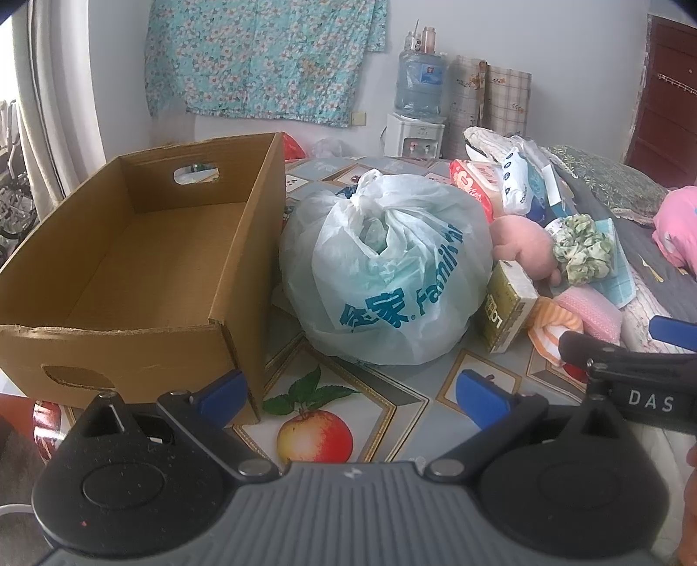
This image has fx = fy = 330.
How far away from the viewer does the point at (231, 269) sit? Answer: 191 mm
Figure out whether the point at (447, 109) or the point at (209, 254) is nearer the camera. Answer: the point at (209, 254)
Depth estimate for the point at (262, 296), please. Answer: 275 mm
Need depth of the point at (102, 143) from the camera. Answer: 1086 mm
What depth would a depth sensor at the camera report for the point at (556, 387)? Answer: 268 mm
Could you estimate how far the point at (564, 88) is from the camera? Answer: 1524 mm
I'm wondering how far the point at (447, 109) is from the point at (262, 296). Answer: 1815 mm
